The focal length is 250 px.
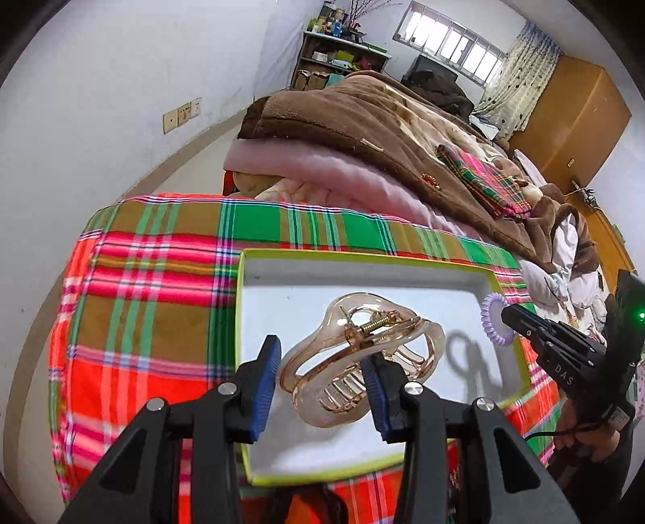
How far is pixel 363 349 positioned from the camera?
103 millimetres

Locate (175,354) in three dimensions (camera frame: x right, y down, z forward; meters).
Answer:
(-0.098, 0.053, 0.144)

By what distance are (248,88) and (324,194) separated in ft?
4.43

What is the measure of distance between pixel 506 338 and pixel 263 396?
0.728 ft

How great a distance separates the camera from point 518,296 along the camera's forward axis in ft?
0.97

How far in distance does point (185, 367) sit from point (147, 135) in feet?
3.16

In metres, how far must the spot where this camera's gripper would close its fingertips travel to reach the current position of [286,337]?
0.05

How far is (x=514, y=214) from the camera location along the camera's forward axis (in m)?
0.57

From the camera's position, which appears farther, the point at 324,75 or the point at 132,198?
the point at 324,75

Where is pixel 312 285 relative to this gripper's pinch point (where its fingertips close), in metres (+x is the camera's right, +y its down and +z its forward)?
(-0.005, -0.028, 0.075)

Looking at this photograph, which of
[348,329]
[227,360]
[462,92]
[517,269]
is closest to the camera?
[348,329]

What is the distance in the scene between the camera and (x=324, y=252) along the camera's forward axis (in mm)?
189

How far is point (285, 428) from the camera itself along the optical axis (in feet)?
0.46

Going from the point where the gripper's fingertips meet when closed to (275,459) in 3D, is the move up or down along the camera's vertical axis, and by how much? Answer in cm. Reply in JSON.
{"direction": "down", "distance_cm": 8.3}

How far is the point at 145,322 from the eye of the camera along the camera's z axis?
147 mm

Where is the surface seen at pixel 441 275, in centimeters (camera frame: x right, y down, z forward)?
(12.7, -0.2, 23.6)

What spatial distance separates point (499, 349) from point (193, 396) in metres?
0.30

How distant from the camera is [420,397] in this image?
0.07 metres

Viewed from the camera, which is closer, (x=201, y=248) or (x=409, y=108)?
(x=201, y=248)

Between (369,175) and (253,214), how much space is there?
0.22 meters

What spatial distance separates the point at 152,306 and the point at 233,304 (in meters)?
0.06

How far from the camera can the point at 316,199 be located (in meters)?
0.40

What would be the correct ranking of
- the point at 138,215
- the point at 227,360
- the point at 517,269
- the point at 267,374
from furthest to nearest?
the point at 517,269, the point at 138,215, the point at 227,360, the point at 267,374

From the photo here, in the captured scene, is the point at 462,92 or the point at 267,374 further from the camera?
the point at 462,92

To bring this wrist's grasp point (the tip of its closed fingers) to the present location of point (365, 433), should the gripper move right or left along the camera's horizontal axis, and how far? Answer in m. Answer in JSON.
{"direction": "right", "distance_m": 0.034}

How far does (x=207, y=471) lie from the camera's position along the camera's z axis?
0.04 m

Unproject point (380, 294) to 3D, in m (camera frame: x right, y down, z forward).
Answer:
(0.056, 0.016, 0.220)
